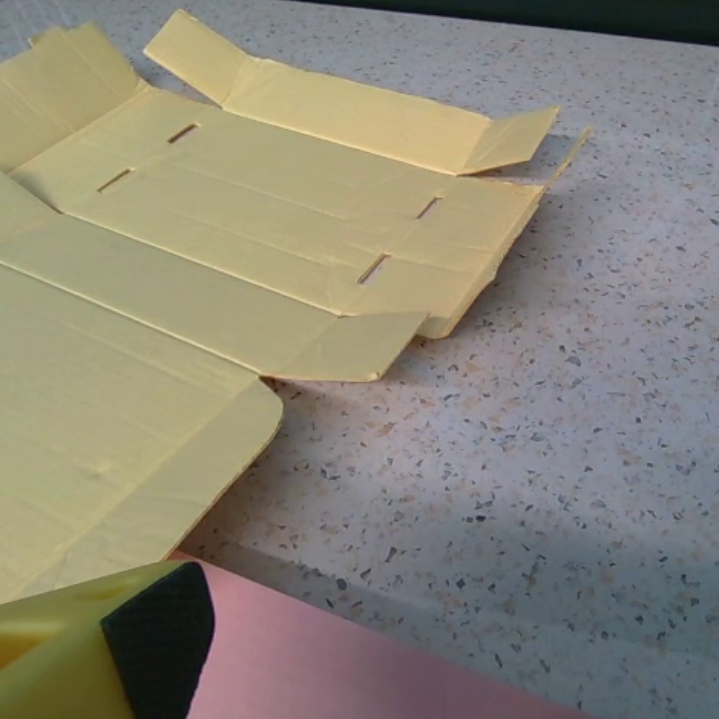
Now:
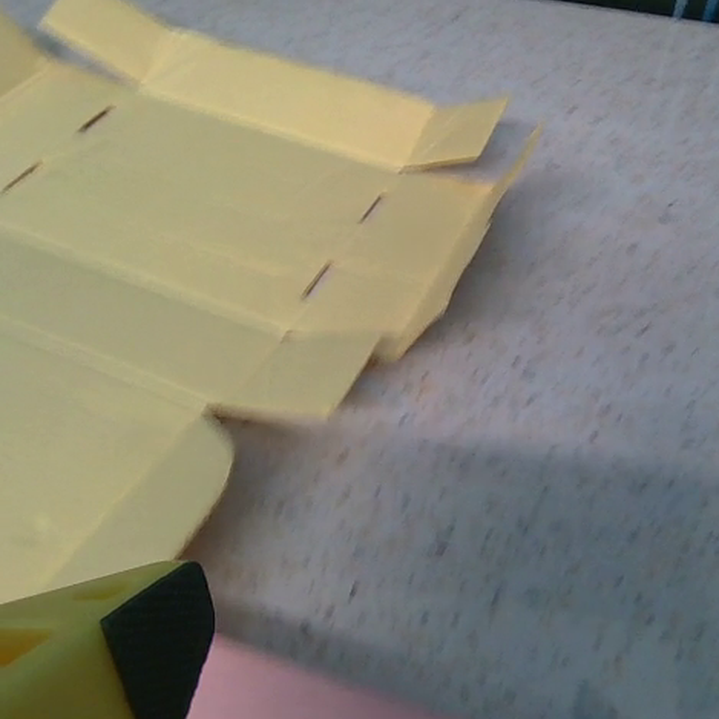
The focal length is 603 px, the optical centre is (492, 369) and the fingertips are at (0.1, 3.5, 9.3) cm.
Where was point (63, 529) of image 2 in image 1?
[126, 469]
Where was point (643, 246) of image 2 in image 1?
[692, 246]
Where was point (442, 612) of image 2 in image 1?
[479, 578]
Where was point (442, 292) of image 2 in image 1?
[487, 277]
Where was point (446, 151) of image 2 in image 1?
[499, 157]
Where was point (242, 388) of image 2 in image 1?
[295, 361]
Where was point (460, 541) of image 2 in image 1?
[500, 512]
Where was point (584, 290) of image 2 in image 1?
[631, 285]
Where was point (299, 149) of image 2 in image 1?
[363, 157]
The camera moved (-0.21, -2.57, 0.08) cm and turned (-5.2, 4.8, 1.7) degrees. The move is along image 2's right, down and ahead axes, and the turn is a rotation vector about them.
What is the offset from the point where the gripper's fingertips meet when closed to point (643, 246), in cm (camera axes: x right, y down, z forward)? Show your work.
Same point in image 1: (692, 246)
Lens distortion: small
Corrected for the turn = (692, 246) rotated by (5.2, -4.8, -1.7) degrees = (637, 186)
Parallax in y = 186 − 246 = -60 px
Pixels from centre = 186 − 369 = -183 px
Depth = (focal length × move down − pixels from centre × move ahead) / parallax = (603 × (-2.57) − (-183) × 0.08) / (-60) = (-1549.71 − (-14.64)) / (-60) = -1535.07 / (-60) = 25.6 cm
Right of the camera = (x − centre x) × depth / focal length = (643 − 492) × 25.6 / 603 = 6.4 cm
Down from the camera = (y − centre y) × depth / focal length = (246 − 369) × 25.6 / 603 = -5.2 cm
From the fingertips = (right, down, depth) − fingertips = (6.4, -5.2, 25.6) − (0.1, 3.5, 9.3) = (6.3, -8.7, 16.3) cm
Would the fingertips close on that exact spot? no
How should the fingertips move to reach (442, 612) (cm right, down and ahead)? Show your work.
Same point in image 1: (479, 578)
Lens distortion: small
Corrected for the turn = (479, 578) rotated by (5.2, -4.8, -1.7) degrees = (435, 520)
Parallax in y = 520 − 612 = -92 px
Pixels from centre = 520 − 369 = 151 px
Depth = (focal length × move down − pixels from centre × move ahead) / parallax = (603 × (-2.57) − 151 × 0.08) / (-92) = (-1549.71 − 12.08) / (-92) = -1561.79 / (-92) = 17.0 cm
Right of the camera = (x − centre x) × depth / focal length = (442 − 492) × 17.0 / 603 = -1.4 cm
Down from the camera = (y − centre y) × depth / focal length = (612 − 369) × 17.0 / 603 = 6.9 cm
From the fingertips = (right, down, depth) − fingertips = (-1.4, 6.9, 17.0) − (0.1, 3.5, 9.3) = (-1.5, 3.4, 7.7) cm
Would the fingertips close on that exact spot? no
